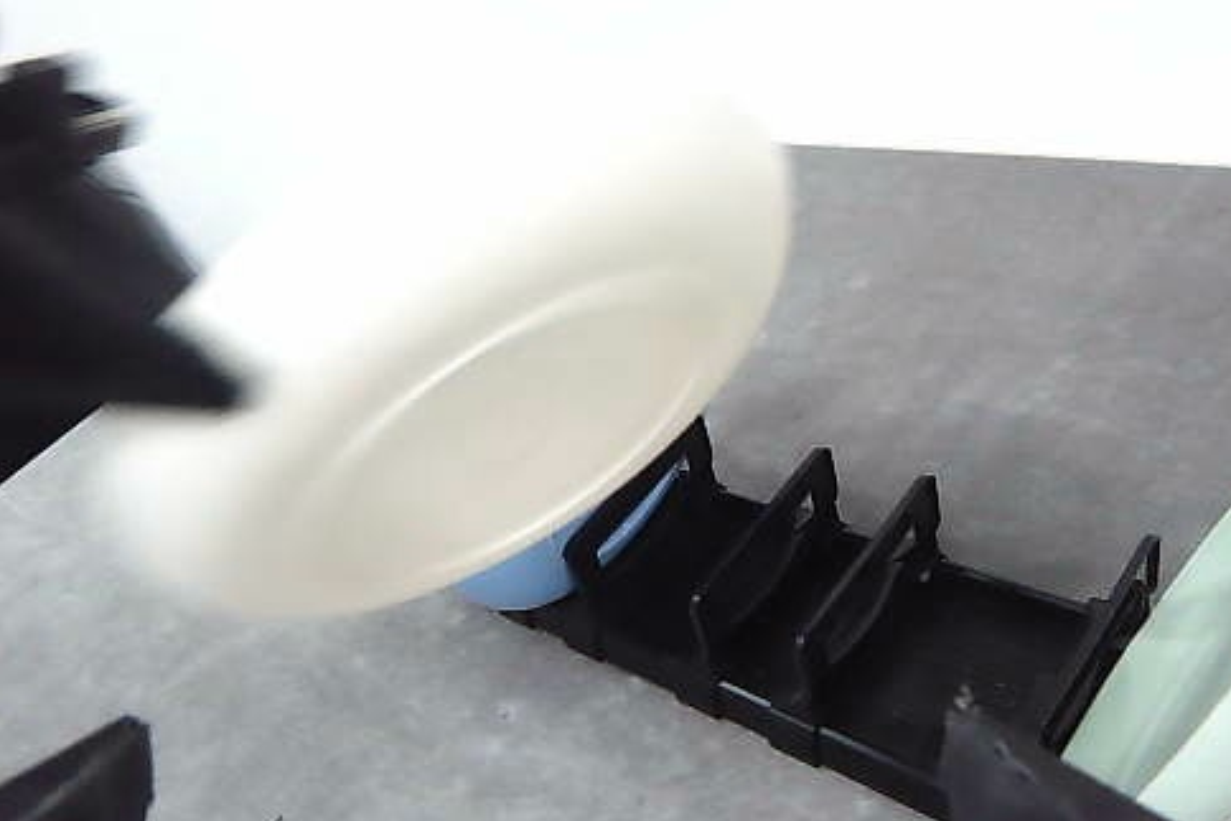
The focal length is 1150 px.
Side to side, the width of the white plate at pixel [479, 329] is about 18.1 centimeters.
